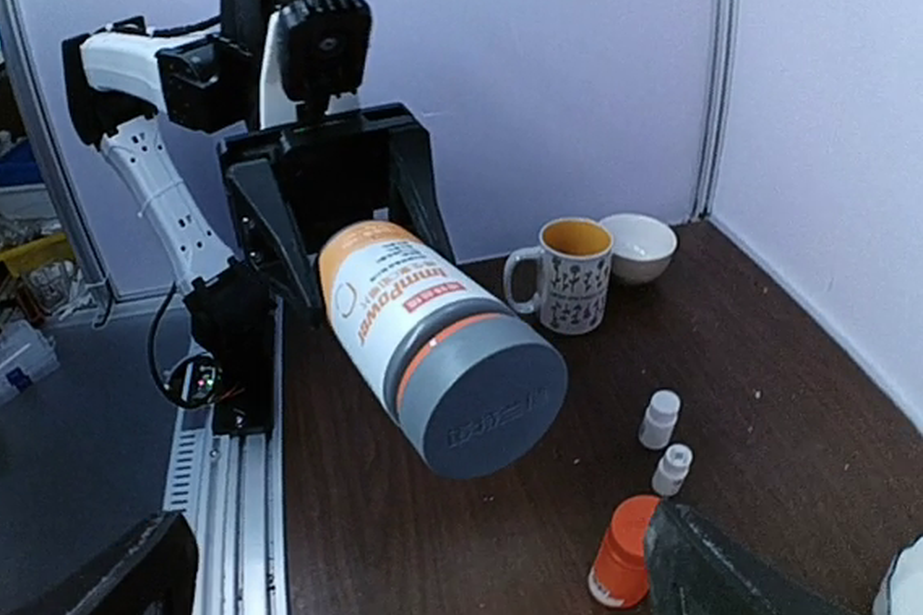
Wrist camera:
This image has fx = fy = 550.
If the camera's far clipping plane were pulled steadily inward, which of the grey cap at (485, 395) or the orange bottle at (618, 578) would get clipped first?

The orange bottle.

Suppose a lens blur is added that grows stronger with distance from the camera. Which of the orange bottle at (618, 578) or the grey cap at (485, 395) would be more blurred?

The orange bottle.

